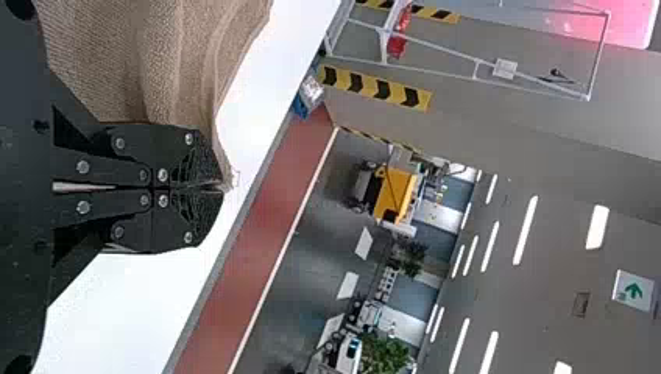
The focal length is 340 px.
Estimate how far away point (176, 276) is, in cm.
34.1
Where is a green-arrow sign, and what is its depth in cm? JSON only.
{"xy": [632, 289], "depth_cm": 237.6}
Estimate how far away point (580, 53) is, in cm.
199.3
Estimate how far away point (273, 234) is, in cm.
270.6
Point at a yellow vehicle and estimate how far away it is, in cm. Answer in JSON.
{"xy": [384, 184], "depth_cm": 460.9}
